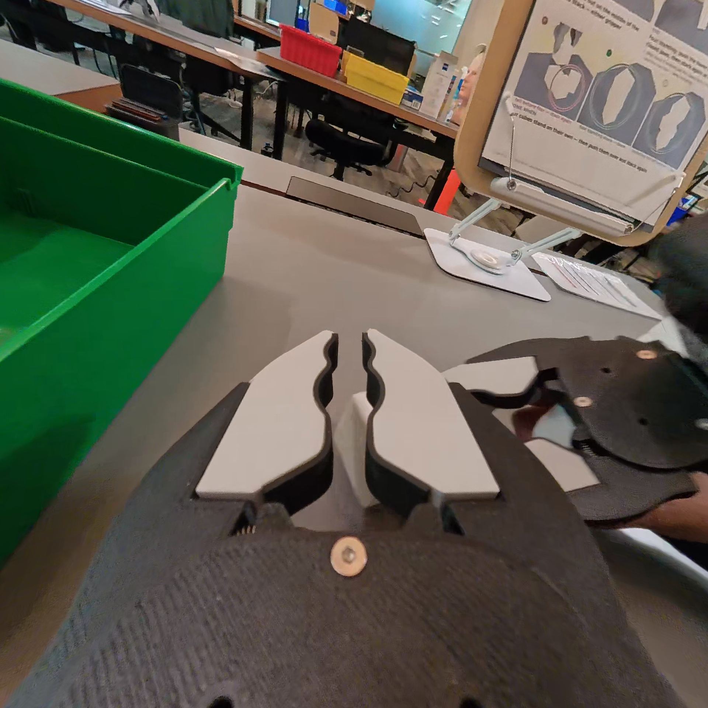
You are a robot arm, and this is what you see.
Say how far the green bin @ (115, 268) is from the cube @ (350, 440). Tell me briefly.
My estimate is 143 millimeters.
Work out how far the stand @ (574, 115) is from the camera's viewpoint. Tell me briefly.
Approximately 355 millimeters.
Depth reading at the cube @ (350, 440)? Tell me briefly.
About 178 millimeters from the camera.
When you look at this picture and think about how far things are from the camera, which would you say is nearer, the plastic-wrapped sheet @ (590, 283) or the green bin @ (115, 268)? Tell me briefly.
The green bin is nearer.
